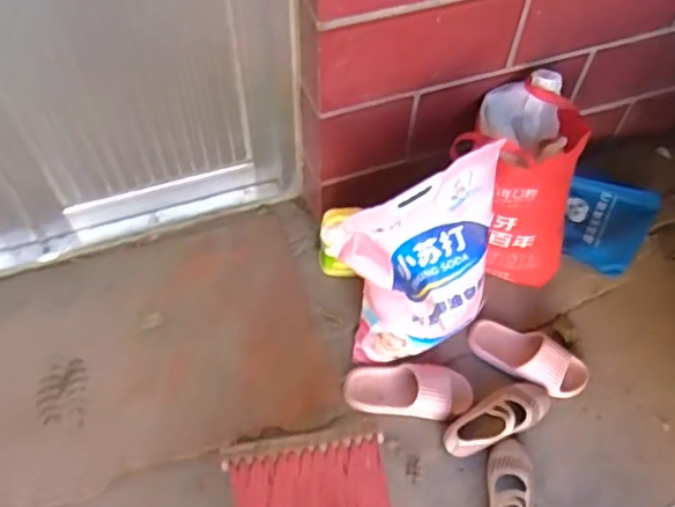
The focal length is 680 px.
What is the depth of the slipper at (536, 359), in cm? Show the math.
Edges: (471, 326), (586, 385)
Actual span across the line of sight ≈ 27.4 cm
Span in pixels = sqrt((586 - 471)^2 + (385 - 326)^2) = 129 px
Distance = focal length * actual span / span in pixels = 680 * 27.4 / 129 = 144.4 cm
